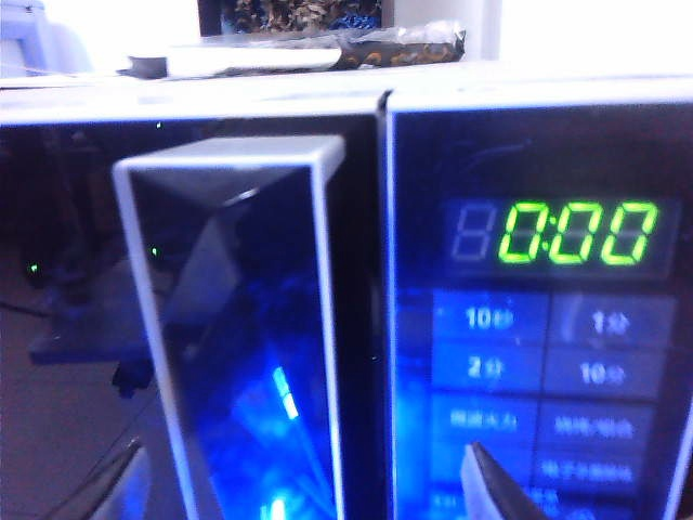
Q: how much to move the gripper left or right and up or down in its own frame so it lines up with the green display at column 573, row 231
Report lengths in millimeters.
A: right by 59, then up by 28
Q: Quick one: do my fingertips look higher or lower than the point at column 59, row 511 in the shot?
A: higher
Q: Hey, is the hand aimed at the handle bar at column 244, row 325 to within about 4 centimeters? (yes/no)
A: yes
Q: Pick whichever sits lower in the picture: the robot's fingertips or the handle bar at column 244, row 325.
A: the robot's fingertips
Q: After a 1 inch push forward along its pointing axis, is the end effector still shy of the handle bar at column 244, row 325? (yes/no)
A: no
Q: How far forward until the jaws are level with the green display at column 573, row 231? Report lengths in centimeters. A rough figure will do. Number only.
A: 4
